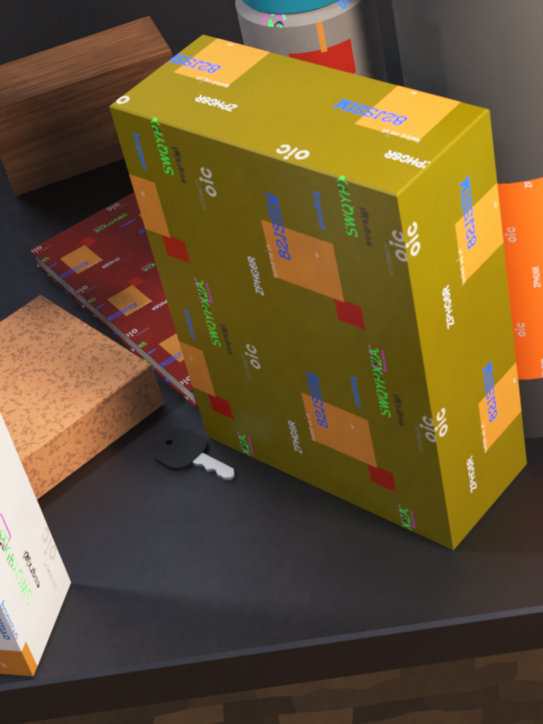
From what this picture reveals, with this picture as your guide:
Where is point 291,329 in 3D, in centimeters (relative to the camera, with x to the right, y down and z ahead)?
(0.9, -1.5, 68.6)

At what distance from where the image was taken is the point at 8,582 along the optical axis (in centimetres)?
67.8

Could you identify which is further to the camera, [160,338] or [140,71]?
[140,71]

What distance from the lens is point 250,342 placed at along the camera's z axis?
716 mm

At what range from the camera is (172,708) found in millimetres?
1773

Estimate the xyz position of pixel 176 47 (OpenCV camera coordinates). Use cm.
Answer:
(-8.9, -29.4, 143.8)

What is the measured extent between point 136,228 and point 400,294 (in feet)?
1.140

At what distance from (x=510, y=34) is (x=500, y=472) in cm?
21.7

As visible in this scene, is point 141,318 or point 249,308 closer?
point 249,308

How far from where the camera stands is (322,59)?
2.932 ft

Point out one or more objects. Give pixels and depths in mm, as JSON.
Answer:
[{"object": "key", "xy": [188, 453], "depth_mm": 793}]

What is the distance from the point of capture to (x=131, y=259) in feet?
2.991

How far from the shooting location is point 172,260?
28.16 inches

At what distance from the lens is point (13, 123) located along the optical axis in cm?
97.5

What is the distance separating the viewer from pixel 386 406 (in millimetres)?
676

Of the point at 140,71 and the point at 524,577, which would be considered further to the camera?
the point at 140,71

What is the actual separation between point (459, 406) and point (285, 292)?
0.300 feet

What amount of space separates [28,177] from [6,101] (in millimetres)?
55
